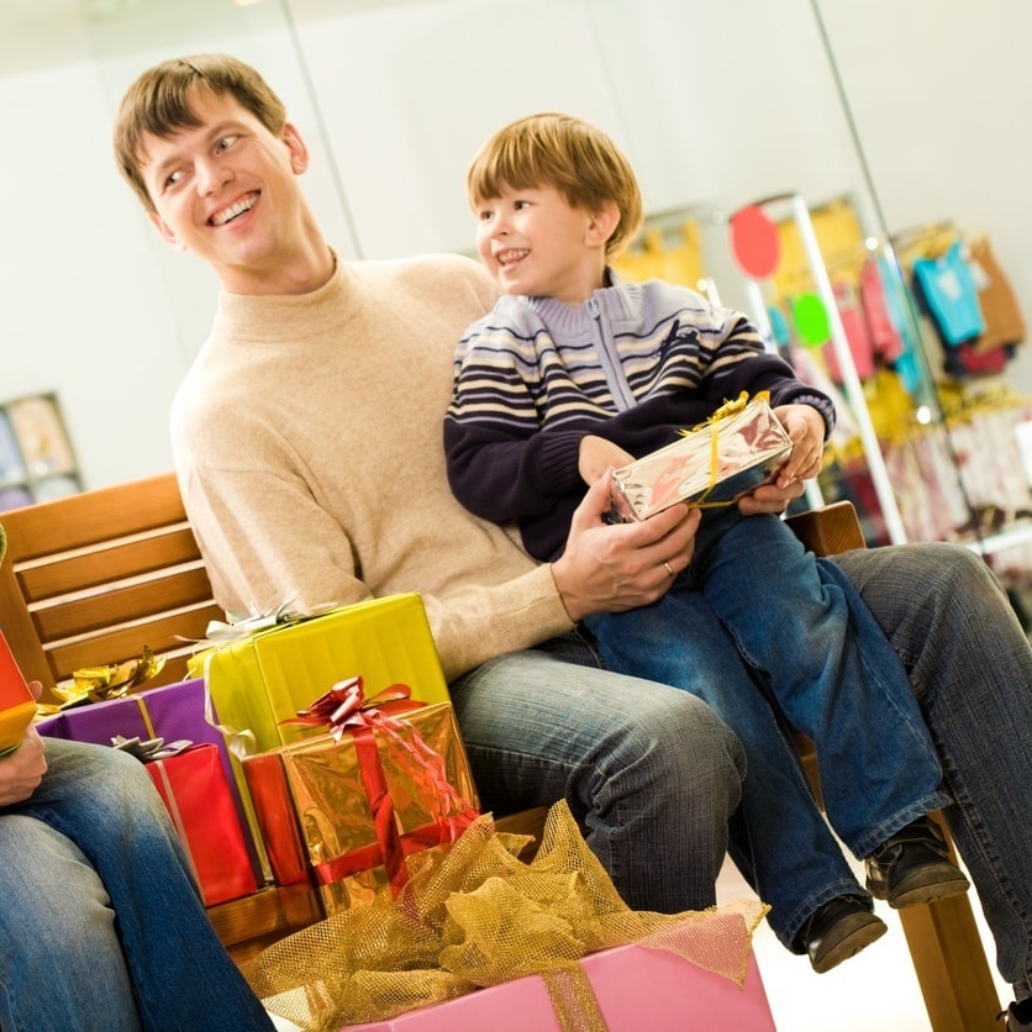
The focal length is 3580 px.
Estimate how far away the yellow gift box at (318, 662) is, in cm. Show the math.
Opposite edges: (207, 707), (435, 643)
Real size ≈ 21.2 cm
Apparent size = √((435 − 207)² + (707 − 643)²) = 237 px
Depth = focal length × real size / apparent size = 3580 × 21.2 / 237 = 320.2 cm
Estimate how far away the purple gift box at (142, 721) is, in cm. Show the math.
Opposite edges: (41, 722), (273, 880)
Real size ≈ 25.6 cm
Apparent size = √((273 − 41)² + (880 − 722)²) = 281 px
Depth = focal length × real size / apparent size = 3580 × 25.6 / 281 = 326.1 cm
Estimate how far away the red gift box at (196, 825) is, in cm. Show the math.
Opposite edges: (181, 753), (233, 900)
Real size ≈ 13.8 cm
Apparent size = √((233 − 181)² + (900 − 753)²) = 156 px
Depth = focal length × real size / apparent size = 3580 × 13.8 / 156 = 316.7 cm
